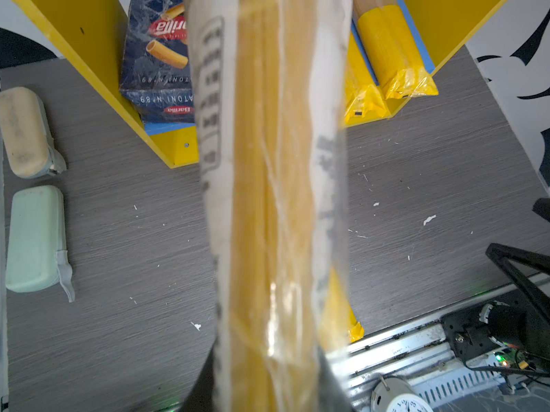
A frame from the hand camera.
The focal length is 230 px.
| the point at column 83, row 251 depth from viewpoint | 424 mm. |
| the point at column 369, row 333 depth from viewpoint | 443 mm. |
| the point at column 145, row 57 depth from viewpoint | 286 mm. |
